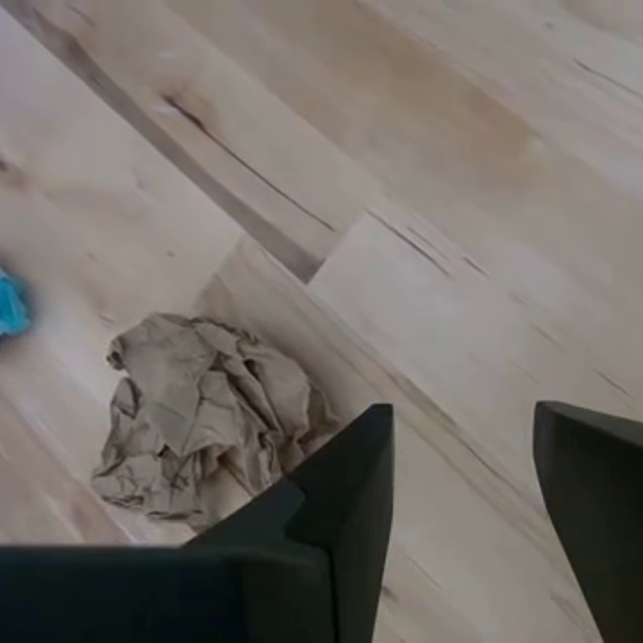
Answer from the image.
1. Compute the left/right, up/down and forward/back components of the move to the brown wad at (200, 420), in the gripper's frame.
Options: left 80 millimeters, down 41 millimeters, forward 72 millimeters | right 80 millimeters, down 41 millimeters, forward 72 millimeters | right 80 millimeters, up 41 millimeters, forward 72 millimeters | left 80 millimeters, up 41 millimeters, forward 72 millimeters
left 80 millimeters, down 41 millimeters, forward 72 millimeters
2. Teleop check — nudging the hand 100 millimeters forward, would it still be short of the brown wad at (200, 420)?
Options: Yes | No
No
